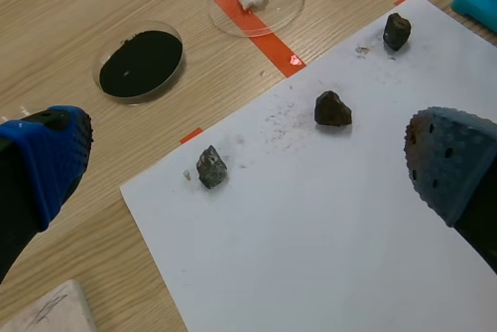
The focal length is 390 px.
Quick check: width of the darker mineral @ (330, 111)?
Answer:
roughly 2.4 cm
